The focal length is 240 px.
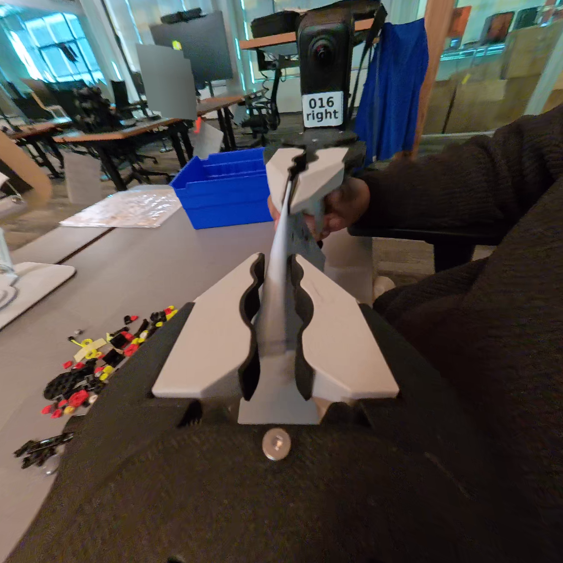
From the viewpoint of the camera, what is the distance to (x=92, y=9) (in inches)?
190.57

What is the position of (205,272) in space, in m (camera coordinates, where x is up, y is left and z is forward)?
(0.015, 0.129, 0.405)

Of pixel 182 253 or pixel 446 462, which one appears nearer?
pixel 446 462

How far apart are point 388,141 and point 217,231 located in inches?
68.51

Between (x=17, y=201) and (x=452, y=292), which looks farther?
(x=17, y=201)

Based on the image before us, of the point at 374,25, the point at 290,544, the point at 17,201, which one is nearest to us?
the point at 290,544

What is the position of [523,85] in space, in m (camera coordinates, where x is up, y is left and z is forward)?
(2.430, -2.994, 2.964)

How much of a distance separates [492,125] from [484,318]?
4615 mm

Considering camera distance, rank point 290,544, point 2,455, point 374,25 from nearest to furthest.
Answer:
point 290,544, point 2,455, point 374,25

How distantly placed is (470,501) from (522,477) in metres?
0.112

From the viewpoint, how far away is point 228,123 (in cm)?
389.3

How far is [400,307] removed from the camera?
0.264m

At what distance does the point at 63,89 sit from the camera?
214.4 centimetres

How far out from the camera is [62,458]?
21.3 cm

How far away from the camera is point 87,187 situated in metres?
2.258

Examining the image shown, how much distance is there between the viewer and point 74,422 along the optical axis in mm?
235

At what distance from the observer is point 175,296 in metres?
0.367

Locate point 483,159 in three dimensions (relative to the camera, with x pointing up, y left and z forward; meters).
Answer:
(0.154, -0.254, 0.302)

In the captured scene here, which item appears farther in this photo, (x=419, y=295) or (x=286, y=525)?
(x=419, y=295)

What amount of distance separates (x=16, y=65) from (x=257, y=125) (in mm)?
5380

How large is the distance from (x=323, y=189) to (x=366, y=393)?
0.135m

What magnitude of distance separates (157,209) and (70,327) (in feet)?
1.276

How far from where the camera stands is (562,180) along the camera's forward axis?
0.187 meters
